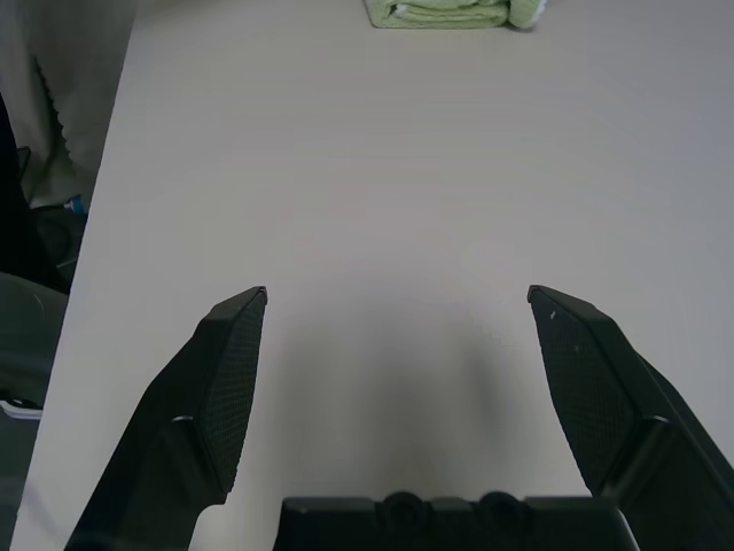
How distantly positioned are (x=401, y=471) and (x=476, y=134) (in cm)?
24.7

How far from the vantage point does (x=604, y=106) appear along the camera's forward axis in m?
0.36

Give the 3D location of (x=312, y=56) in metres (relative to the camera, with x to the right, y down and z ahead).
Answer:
(-0.041, -0.195, 0.404)

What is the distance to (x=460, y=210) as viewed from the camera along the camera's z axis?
0.910 ft

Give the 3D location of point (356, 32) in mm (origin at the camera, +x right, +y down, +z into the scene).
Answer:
(-3, -237, 443)

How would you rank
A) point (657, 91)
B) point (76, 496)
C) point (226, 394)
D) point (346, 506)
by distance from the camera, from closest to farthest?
point (346, 506) < point (226, 394) < point (76, 496) < point (657, 91)

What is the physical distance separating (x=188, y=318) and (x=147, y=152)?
0.15 metres

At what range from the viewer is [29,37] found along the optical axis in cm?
110.7

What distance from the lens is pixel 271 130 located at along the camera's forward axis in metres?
0.33

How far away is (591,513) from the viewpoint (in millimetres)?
60

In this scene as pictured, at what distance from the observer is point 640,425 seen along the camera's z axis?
7.5cm

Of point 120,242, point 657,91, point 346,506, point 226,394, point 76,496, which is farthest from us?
point 657,91

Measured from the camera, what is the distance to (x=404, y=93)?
1.212 ft

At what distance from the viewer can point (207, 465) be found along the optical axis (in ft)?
0.28

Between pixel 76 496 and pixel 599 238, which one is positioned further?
pixel 599 238

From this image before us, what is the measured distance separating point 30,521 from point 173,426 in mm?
143

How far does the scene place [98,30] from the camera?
1.12 meters

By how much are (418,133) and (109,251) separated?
0.716 feet

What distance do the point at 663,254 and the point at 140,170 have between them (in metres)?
0.33

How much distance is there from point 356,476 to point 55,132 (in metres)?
1.47

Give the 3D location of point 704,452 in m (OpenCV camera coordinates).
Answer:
(0.053, 0.027, 0.068)

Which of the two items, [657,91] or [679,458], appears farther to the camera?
[657,91]
